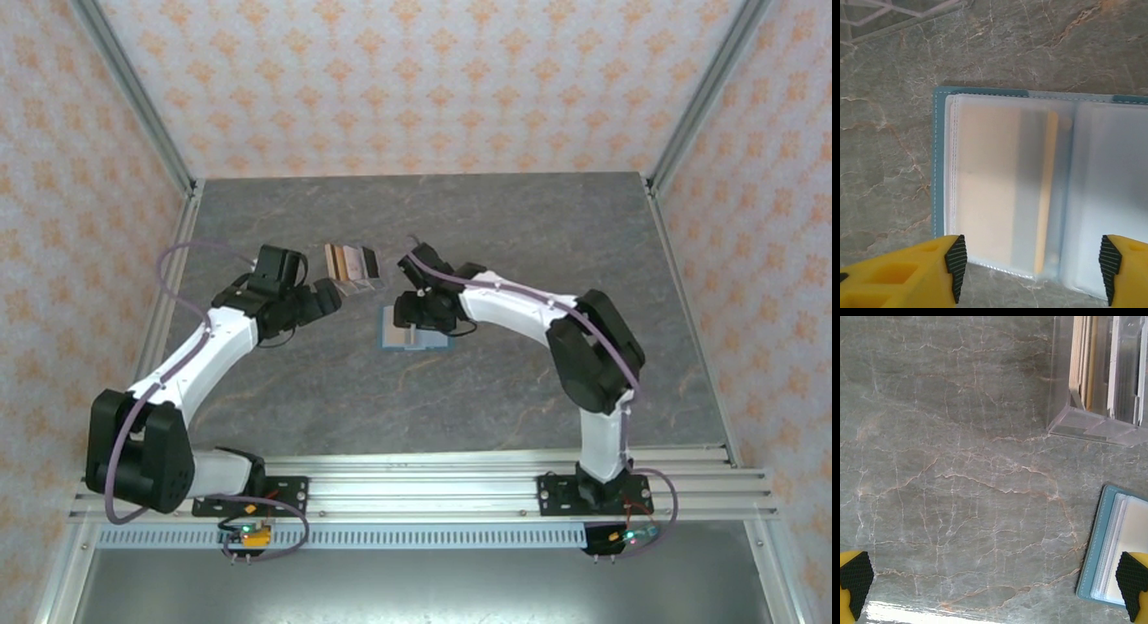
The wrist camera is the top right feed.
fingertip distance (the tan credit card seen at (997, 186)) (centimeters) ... 4.7
